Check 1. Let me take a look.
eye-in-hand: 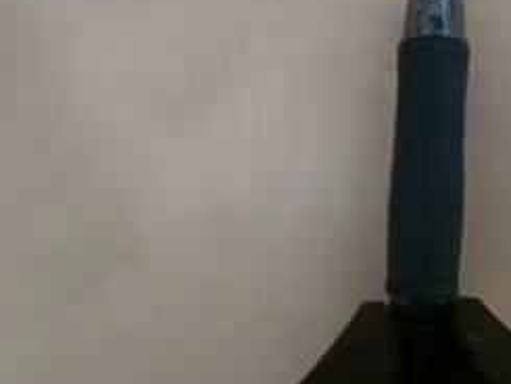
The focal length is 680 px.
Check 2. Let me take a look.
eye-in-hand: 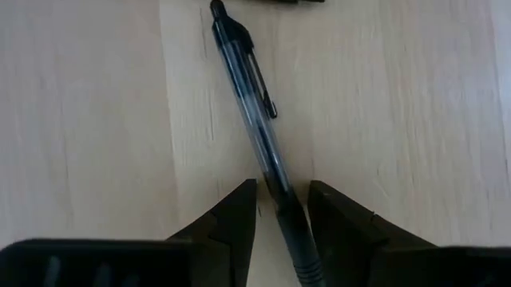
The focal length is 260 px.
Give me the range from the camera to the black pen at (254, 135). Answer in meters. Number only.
0.093
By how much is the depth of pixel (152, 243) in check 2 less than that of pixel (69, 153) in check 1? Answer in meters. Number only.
0.091
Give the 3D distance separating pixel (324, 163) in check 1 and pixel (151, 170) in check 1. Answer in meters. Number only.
0.031
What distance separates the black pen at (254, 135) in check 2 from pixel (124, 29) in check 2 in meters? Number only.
0.062
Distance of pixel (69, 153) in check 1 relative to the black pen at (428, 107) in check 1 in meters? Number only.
0.065
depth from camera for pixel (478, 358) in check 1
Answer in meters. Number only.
0.078
